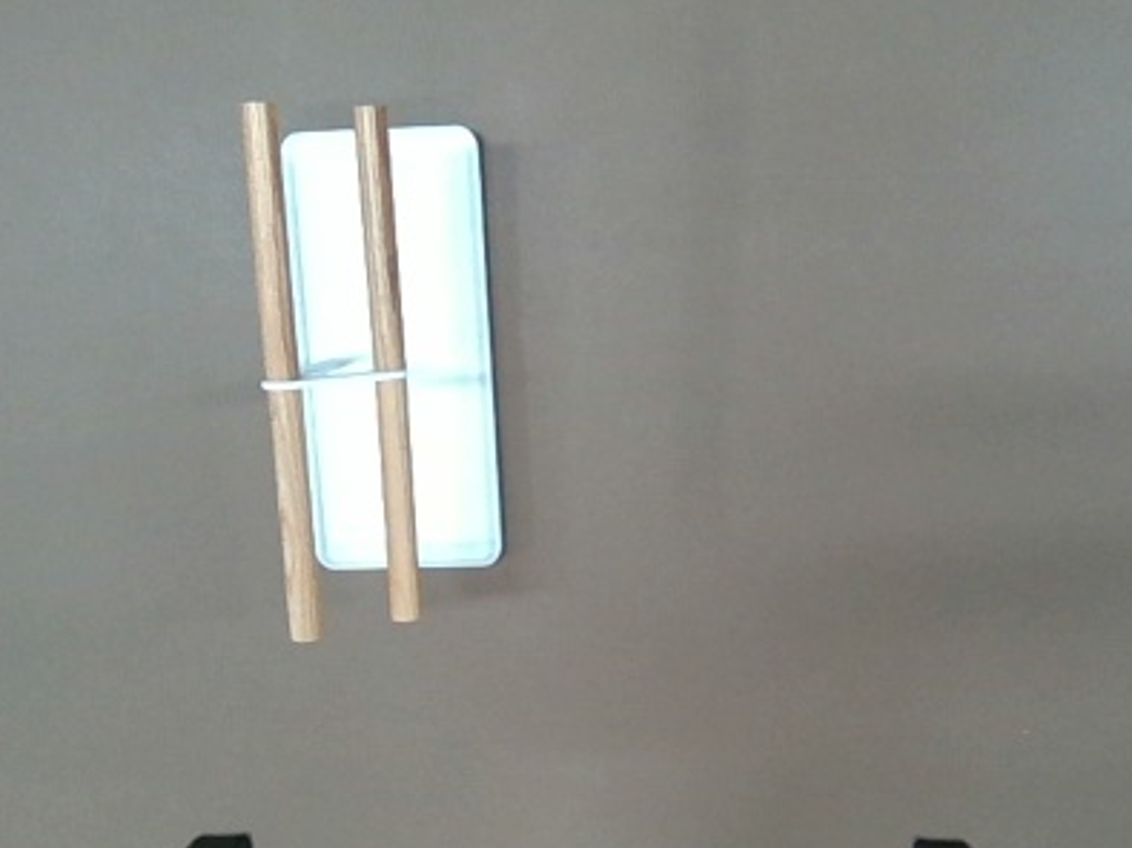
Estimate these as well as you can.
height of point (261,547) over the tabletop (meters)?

0.000 metres

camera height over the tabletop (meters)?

0.617 metres

